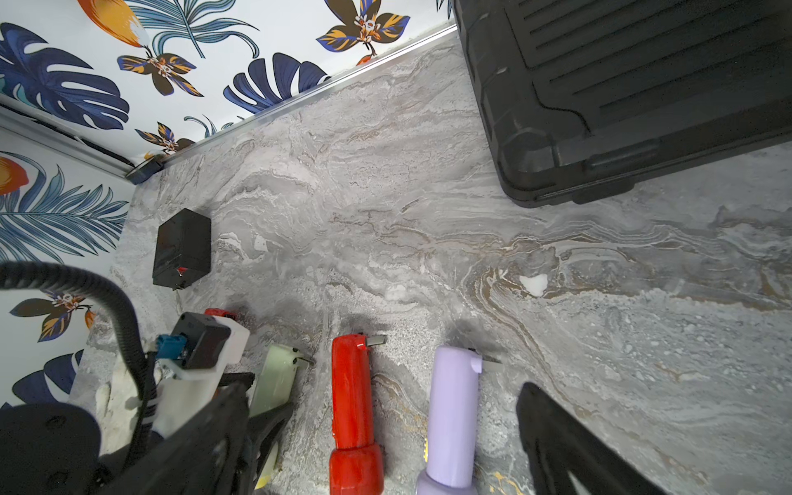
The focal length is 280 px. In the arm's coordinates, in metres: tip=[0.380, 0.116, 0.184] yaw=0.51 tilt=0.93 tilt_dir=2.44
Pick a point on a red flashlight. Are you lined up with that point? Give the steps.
Red flashlight: at (354, 385)
Going straight down, the gripper lands at: (463, 381)
Offset right in the image ≈ -0.100 m
Offset up in the image ≈ -0.007 m
Image right, in the arm's axes = (cos(yaw), sin(yaw)) = (cos(0.51), sin(0.51)) = (0.873, 0.488)
Image up, in the arm's axes = (-sin(yaw), cos(yaw)) = (-0.488, 0.873)
Move = offset right * image right + offset up * image up = -0.100 * (0.873, 0.488) + (-0.007) * (-0.488, 0.873) = (-0.084, -0.055) m
Target = tip + move = (0.380, 0.116) + (-0.084, -0.055) = (0.296, 0.061) m
Length of the move = sqrt((-0.084)^2 + (-0.055)^2) = 0.100 m
Lined up (within 0.02 m)? 0.100 >= 0.02, so no
